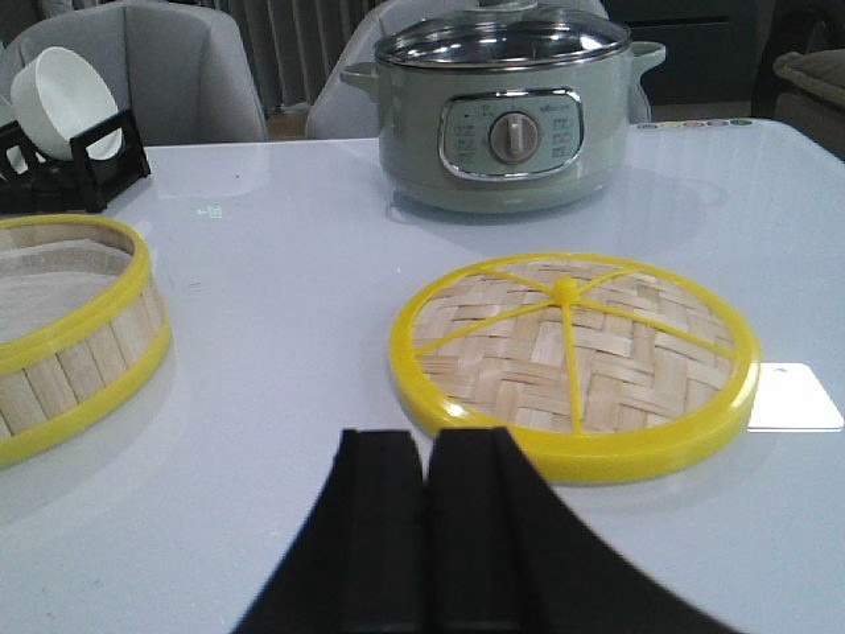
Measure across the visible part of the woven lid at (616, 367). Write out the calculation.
Real size ≈ 20.2 cm
Edge pixels: (394, 367), (758, 367)
Apparent size = 758 - 394 = 364 px
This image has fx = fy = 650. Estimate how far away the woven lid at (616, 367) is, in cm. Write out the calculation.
Depth = focal length × real size / apparent size = 650 × 20.2 / 364 = 36.1 cm
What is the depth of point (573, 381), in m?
0.343
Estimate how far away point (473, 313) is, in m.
0.405
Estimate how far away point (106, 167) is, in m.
0.705
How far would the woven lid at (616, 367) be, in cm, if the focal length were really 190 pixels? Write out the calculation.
Depth = focal length × real size / apparent size = 190 × 20.2 / 364 = 10.5 cm
